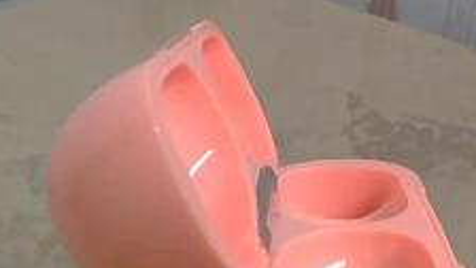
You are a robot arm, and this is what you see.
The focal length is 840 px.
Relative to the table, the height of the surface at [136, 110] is 28 cm.
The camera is 32 cm above the table.
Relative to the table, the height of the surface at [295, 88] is 0 cm.
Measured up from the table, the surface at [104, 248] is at 27 cm.
